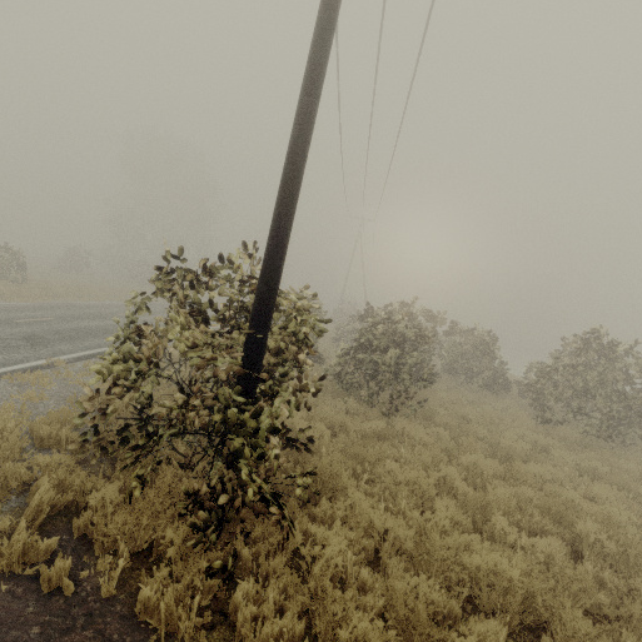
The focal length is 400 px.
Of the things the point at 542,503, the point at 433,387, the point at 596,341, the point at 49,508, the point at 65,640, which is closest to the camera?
the point at 65,640

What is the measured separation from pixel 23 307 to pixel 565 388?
821 inches

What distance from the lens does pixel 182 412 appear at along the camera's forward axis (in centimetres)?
430

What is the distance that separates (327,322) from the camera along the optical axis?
18.2 feet

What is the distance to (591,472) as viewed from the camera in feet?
33.3

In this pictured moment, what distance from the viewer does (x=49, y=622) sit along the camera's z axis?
360cm

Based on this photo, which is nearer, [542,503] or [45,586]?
[45,586]

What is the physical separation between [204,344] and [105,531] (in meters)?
2.31

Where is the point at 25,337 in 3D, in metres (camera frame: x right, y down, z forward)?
(-8.70, 0.47, 11.14)

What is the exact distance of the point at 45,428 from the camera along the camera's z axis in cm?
606

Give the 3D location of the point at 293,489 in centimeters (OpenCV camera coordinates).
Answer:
(-44, 256, 621)

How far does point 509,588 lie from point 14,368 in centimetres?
1017

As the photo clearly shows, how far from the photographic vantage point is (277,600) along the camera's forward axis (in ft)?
13.8

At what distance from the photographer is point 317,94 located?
457 centimetres

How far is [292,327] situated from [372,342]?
720cm

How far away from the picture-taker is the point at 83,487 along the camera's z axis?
16.6ft

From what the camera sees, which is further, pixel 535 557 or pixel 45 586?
pixel 535 557

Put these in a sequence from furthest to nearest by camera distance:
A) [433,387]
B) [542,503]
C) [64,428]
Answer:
[433,387] > [542,503] > [64,428]

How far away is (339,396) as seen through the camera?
12235 millimetres

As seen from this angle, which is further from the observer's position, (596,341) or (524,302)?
(524,302)

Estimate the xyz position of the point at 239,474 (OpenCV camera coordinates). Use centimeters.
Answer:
(-92, 170, 448)

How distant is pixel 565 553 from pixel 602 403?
25.5 ft
